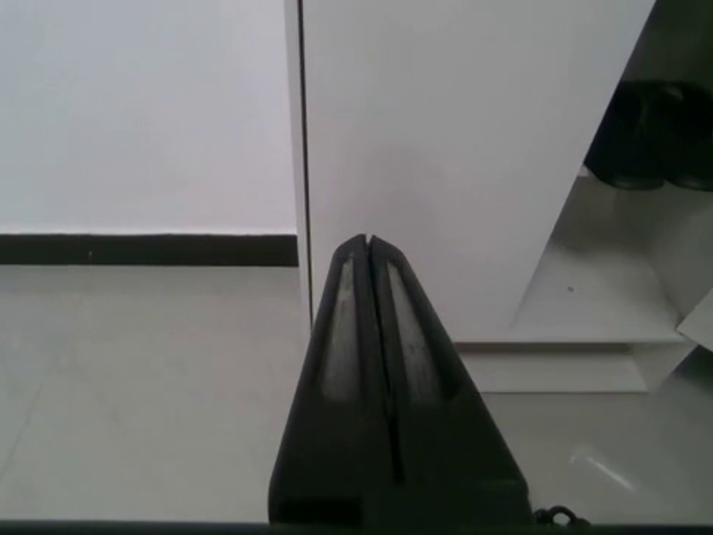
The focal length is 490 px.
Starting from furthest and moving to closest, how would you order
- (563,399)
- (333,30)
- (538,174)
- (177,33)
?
(563,399)
(177,33)
(538,174)
(333,30)

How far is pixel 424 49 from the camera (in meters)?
0.315

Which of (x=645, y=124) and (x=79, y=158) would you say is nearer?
(x=645, y=124)

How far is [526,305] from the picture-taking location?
580mm

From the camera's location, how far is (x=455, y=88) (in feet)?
1.101

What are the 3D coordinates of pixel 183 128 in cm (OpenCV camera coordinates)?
(-22.0, -17.5, 59.6)

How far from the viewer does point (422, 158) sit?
373 millimetres

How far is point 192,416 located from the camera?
1.950ft

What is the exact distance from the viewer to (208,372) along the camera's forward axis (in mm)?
633

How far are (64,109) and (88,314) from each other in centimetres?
28.5

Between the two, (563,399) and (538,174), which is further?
(563,399)

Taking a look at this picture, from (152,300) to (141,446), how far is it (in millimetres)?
216

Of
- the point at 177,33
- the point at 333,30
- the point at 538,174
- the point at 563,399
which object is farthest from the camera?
the point at 563,399

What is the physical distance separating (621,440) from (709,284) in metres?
0.221

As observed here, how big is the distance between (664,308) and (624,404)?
14.6cm

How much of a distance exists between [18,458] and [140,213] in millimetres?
349

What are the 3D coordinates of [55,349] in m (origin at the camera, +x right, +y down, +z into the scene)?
(-0.418, 0.114, 0.638)

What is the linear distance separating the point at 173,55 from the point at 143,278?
0.337 meters

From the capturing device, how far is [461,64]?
32.3 centimetres

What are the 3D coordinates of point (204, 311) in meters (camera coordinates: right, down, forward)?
(-0.224, 0.064, 0.689)

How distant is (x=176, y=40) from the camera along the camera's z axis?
52.6 centimetres

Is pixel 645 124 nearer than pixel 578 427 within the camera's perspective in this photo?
Yes

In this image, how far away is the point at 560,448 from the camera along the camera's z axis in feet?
2.007
